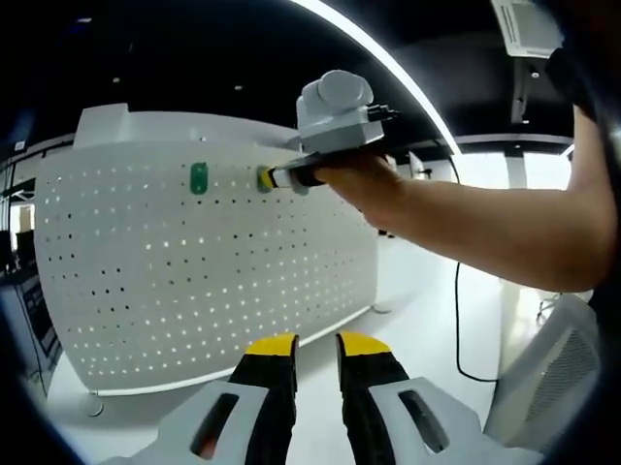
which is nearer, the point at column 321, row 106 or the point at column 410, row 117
The point at column 321, row 106
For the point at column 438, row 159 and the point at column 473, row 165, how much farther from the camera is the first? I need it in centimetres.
~78.3 cm
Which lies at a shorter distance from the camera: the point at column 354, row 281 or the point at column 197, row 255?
The point at column 197, row 255
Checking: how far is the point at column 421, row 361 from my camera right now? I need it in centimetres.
~28.1 cm
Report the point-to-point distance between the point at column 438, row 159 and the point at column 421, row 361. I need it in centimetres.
~581.1 cm
